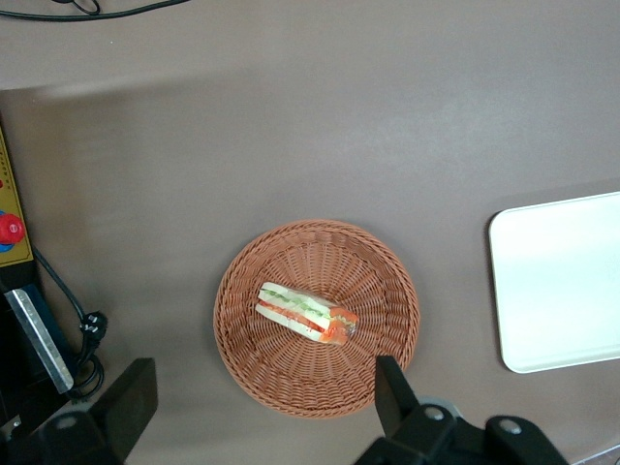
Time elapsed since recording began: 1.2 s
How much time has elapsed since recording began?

1.2 seconds have elapsed since recording began.

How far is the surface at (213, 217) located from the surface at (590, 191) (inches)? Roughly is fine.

approx. 23 inches

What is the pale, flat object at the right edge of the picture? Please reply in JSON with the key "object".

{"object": "white tray"}

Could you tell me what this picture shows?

A robot's wrist camera looks down on a grey surface with food in a woven container, a pale flat tray to the right, and some dark equipment with cables at the left.

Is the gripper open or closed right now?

The gripper is open.

